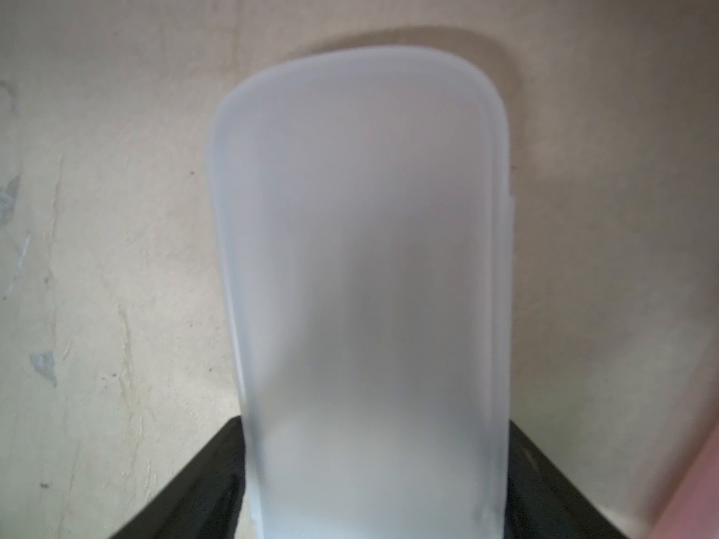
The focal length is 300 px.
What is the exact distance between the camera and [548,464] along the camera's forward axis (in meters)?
0.072

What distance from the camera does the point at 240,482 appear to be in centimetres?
8.9

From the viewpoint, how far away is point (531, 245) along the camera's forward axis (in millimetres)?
83

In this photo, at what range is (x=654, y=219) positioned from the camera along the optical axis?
74 millimetres

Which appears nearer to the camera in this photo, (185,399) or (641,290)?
(641,290)

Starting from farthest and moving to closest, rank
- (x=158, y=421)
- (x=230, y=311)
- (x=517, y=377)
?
(x=158, y=421), (x=230, y=311), (x=517, y=377)

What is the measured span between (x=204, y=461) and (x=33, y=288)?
0.430 ft

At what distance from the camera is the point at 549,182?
79 millimetres

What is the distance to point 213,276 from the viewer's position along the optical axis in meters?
0.114

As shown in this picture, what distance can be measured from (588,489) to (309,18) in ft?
0.518

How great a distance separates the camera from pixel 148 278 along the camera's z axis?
12.3 centimetres

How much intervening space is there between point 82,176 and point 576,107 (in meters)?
0.169

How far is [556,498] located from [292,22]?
0.428 feet

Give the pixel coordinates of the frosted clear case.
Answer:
[361,234]

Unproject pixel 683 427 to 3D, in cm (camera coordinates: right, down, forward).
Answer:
(9.2, 4.2, 8.2)

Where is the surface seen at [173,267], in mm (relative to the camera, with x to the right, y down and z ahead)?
(-71, -1, 118)

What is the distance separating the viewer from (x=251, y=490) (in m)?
0.116

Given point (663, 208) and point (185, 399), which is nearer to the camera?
point (663, 208)
